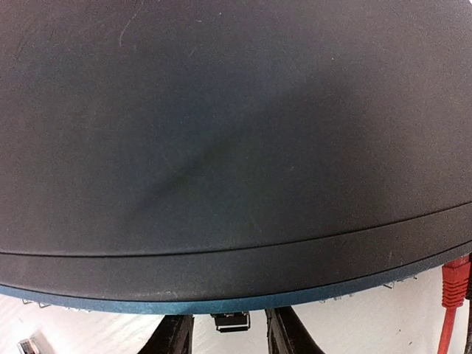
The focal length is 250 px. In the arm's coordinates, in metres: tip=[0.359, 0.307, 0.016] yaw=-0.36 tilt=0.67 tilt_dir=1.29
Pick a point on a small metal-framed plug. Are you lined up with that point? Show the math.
Small metal-framed plug: at (231, 321)
Spot straight below the gripper: (229, 306)
Offset right in the image ≈ 0.002 m
Offset up in the image ≈ -0.002 m
Image right, in the arm's axes = (cos(yaw), sin(yaw)) = (cos(-0.36), sin(-0.36)) = (0.936, -0.352)
Image up, in the arm's axes = (-sin(yaw), cos(yaw)) = (0.352, 0.936)
Move = offset right · image right + offset up · image up = 0.002 · (0.936, -0.352) + (-0.002) · (0.352, 0.936) = (0.001, -0.003) m
Goal = tip + move = (0.359, 0.307) + (0.001, -0.003) = (0.360, 0.304) m
Distance to move = √(0.001² + (-0.003)²) = 0.003 m
Lined up (within 0.02 m)? 0.003 < 0.02, so yes
